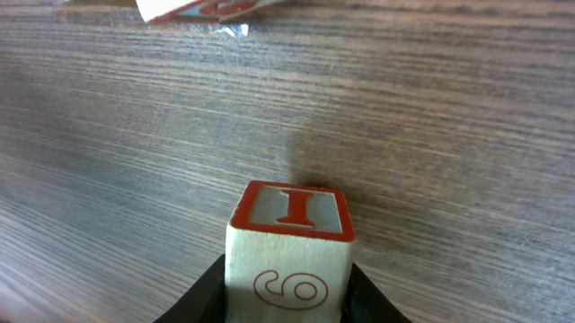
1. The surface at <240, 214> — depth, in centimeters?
About 7.5 centimeters
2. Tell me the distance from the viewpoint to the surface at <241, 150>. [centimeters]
About 10.8 centimeters
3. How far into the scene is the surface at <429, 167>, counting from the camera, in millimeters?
About 84 millimeters
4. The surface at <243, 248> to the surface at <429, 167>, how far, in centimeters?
About 5.7 centimeters
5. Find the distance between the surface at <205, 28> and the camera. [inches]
About 3.7 inches
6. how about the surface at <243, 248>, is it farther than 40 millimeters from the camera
Yes
